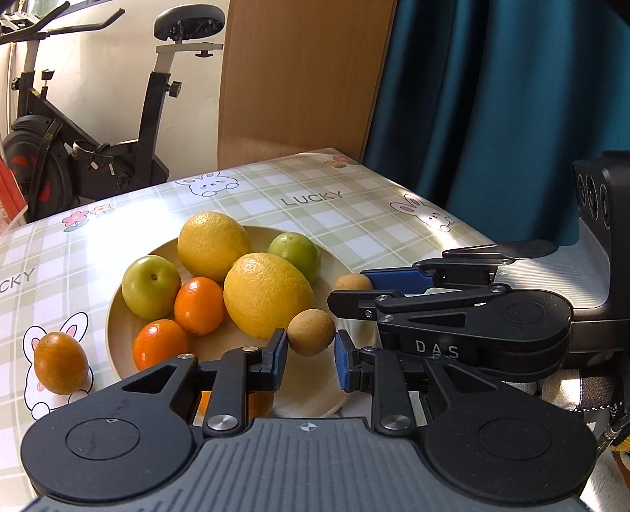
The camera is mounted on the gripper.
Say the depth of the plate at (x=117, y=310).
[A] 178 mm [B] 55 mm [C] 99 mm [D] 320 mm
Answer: [A] 178 mm
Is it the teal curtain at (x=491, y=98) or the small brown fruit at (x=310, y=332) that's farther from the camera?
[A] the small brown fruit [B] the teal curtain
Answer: [B] the teal curtain
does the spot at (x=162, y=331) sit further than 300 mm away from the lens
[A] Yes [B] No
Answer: [B] No
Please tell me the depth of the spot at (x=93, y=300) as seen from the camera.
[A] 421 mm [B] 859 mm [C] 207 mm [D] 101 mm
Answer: [C] 207 mm
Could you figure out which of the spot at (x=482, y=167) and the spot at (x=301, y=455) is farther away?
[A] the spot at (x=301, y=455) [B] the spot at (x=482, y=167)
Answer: [B] the spot at (x=482, y=167)
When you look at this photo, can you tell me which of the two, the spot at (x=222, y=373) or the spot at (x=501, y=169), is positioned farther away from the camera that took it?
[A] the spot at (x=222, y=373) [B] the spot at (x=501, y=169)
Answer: [B] the spot at (x=501, y=169)
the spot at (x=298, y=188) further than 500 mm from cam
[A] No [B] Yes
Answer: [A] No
